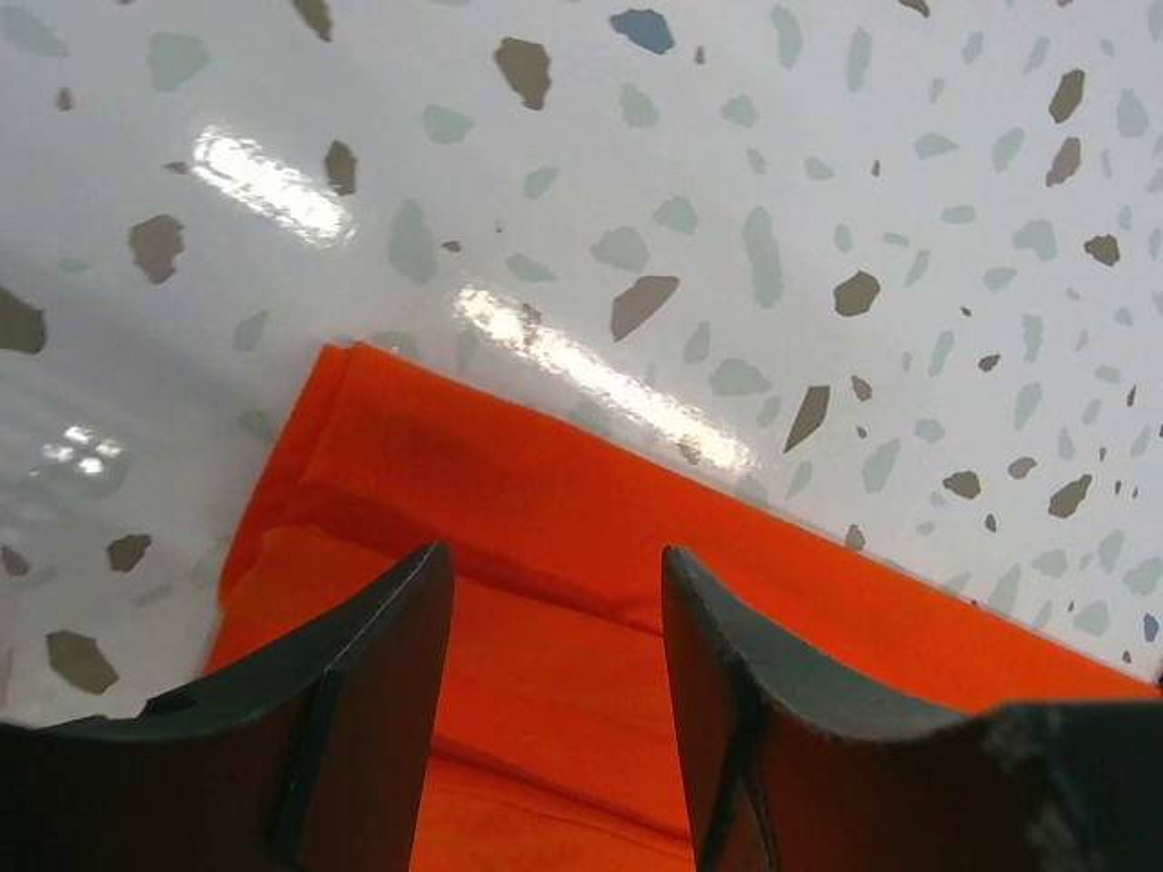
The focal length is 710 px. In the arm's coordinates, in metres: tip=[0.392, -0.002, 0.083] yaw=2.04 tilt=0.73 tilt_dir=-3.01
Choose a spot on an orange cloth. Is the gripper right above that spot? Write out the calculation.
Orange cloth: at (555, 758)
Spot straight below the gripper: (498, 487)
Offset right in the image ≈ 0.017 m
Offset up in the image ≈ -0.094 m
Image right, in the arm's axes = (cos(yaw), sin(yaw)) = (cos(2.04), sin(2.04)) = (-0.452, 0.892)
Image up, in the arm's axes = (-sin(yaw), cos(yaw)) = (-0.892, -0.452)
Move = offset right × image right + offset up × image up = 0.017 × (-0.452, 0.892) + (-0.094) × (-0.892, -0.452) = (0.076, 0.058) m
Target = tip + move = (0.392, -0.002) + (0.076, 0.058) = (0.468, 0.056) m
Distance to move = √(0.076² + 0.058²) = 0.096 m
Lined up (within 0.02 m)? 0.096 ≥ 0.02, so no
